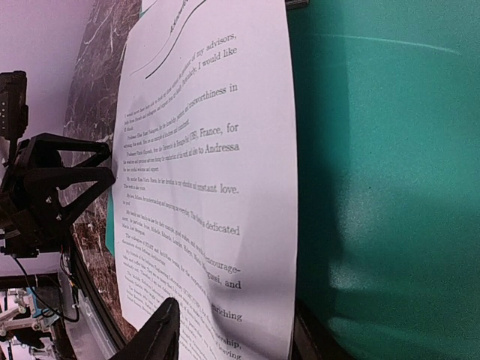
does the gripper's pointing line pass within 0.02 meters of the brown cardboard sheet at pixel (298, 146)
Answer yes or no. not in the image
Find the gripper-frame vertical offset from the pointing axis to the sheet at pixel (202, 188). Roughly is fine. up by 0.03 meters
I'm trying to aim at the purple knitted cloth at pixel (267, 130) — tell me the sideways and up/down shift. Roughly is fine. not in this picture
